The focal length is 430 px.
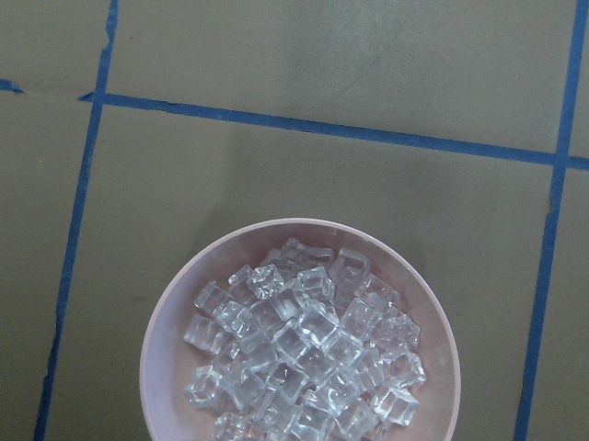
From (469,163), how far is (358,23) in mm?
154

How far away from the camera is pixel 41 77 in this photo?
0.390m

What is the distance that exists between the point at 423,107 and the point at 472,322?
0.186 m

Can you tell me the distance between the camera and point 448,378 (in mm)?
268

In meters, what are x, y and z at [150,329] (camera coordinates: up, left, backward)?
(-0.071, 0.094, -0.275)

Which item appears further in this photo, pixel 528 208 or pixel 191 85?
pixel 191 85

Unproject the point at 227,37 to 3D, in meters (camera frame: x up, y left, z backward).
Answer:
(0.162, 0.060, -0.378)

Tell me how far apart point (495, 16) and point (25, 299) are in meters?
0.483

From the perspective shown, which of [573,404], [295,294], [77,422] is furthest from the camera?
[77,422]

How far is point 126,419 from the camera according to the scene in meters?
0.372

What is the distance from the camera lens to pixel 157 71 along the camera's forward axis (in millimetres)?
382

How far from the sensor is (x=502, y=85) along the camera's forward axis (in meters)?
0.358

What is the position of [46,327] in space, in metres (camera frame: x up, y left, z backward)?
(-0.098, 0.224, -0.381)

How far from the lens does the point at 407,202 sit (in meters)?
0.361

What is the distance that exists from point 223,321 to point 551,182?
28.8cm

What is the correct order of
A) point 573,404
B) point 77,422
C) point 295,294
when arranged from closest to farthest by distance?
point 295,294, point 573,404, point 77,422

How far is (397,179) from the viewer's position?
36.2cm

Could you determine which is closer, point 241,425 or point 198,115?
point 241,425

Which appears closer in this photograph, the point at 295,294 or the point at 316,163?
the point at 295,294

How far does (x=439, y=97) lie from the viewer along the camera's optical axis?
36.2cm

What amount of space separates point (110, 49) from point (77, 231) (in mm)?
169

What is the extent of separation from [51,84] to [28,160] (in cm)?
7.3

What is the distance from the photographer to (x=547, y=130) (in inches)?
13.94
